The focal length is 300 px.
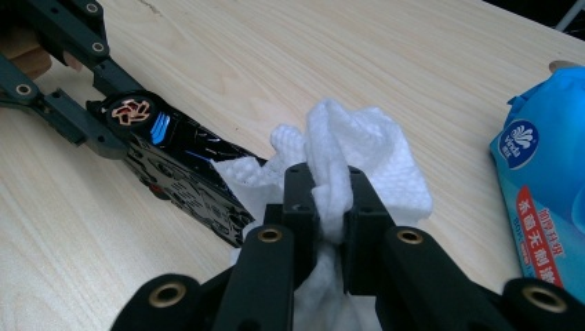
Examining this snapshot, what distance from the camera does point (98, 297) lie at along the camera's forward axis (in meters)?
0.15

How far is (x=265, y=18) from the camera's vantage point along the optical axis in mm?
322

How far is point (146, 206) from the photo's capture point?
180mm

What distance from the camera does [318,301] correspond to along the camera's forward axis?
81 mm

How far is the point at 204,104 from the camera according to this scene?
236 mm

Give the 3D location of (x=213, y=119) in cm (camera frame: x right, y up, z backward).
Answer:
(-5.9, 3.6, -22.6)

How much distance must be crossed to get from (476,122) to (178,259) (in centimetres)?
24.7

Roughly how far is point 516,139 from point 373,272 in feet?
0.55

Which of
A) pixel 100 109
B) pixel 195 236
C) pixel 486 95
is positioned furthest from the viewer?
pixel 486 95

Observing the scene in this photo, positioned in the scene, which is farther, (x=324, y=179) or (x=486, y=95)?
(x=486, y=95)

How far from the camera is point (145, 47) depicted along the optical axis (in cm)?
27.4

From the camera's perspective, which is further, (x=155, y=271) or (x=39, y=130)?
(x=39, y=130)

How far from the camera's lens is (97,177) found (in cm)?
18.9

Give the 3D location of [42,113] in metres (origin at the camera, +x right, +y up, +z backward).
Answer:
(-0.117, 0.025, -0.140)

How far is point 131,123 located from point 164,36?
0.19 meters

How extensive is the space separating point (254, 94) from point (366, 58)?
0.394ft

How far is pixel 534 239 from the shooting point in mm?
158
